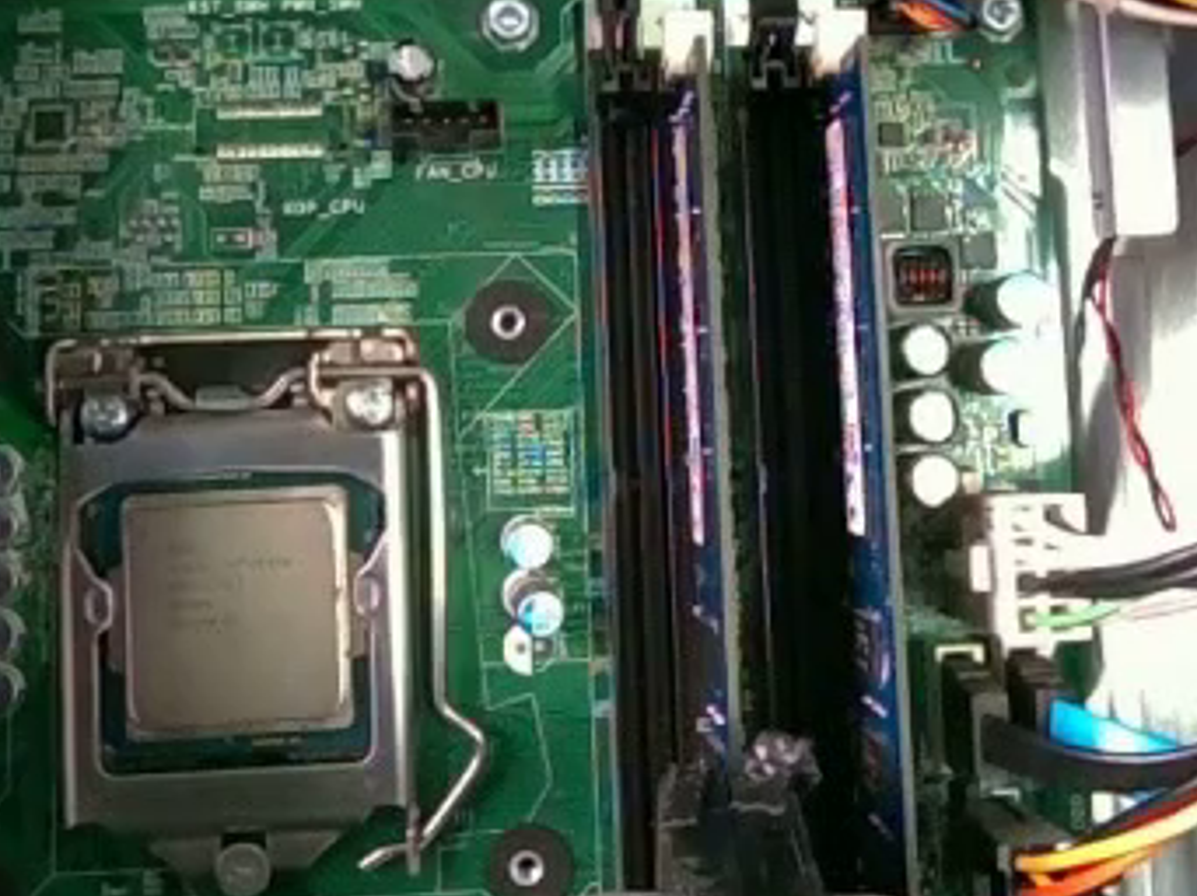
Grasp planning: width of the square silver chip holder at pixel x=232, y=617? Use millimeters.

Roughly 50 millimeters.

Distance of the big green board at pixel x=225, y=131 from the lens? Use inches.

Roughly 7.8 inches.

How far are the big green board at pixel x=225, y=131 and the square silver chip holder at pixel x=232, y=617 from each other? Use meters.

Roughly 0.068 meters.

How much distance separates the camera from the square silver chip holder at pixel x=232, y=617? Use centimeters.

Roughly 18.5 centimeters.

